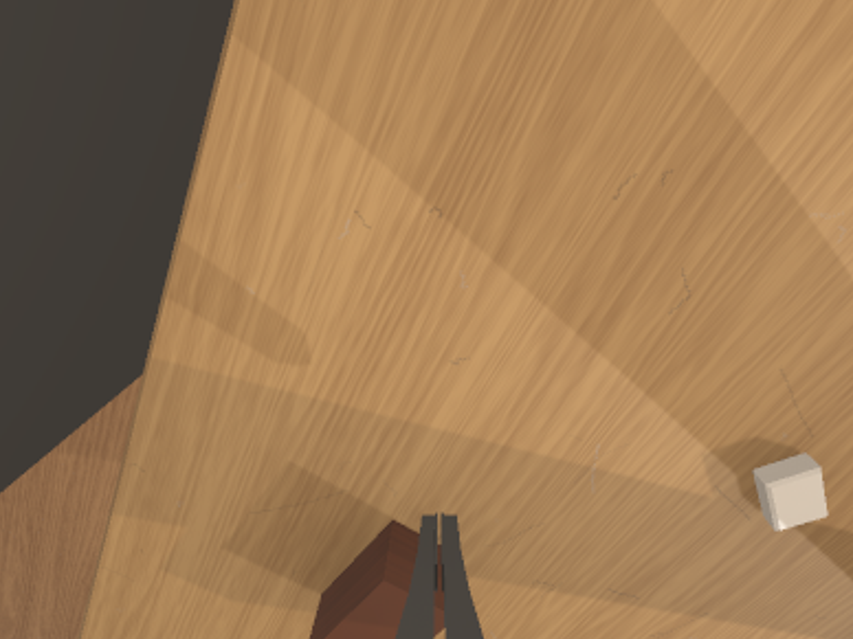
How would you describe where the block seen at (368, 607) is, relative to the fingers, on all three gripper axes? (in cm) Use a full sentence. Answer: The three-part move needed to put the fingertips on the block seen at (368, 607) is 2.6 cm to the left, 4.9 cm down and 0.8 cm forward.
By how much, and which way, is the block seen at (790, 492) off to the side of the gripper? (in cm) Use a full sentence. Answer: The TCP must translate sideways to align with the block seen at (790, 492), by 12.4 cm to the right.
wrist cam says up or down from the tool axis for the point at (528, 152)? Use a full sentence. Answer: Seen from the hand camera, aiming at the point at (528, 152) calls for a shift up.
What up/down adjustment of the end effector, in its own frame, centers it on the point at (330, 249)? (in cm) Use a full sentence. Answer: On the wrist cam picture, the point at (330, 249) is away from where the fingers aim, vertically, by 7.1 cm up.
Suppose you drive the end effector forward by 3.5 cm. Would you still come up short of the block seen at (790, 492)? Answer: No
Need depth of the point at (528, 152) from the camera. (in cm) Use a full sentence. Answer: The point at (528, 152) lies at roughly 13.1 cm from the camera.
